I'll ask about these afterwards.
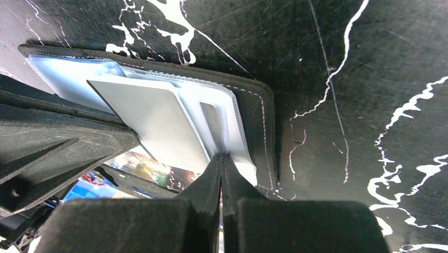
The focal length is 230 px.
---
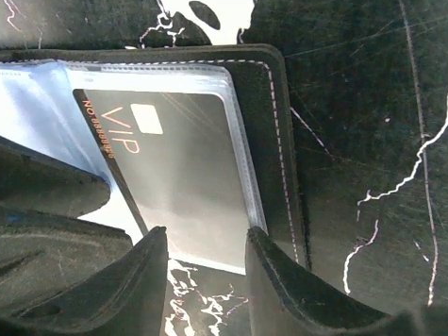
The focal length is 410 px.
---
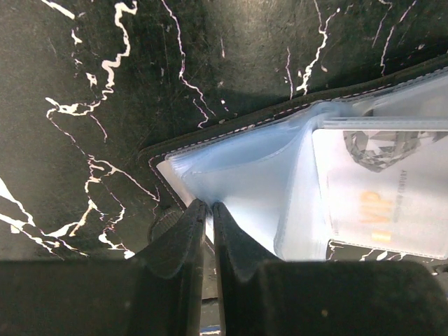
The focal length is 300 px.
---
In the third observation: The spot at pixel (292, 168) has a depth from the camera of 12.6 cm.
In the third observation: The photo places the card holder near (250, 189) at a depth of 13.5 cm.
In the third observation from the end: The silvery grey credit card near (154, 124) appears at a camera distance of 13.3 cm.
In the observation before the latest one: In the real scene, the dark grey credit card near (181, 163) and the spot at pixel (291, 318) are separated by 7.9 cm, point to point.
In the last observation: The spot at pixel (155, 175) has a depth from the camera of 13.7 cm.
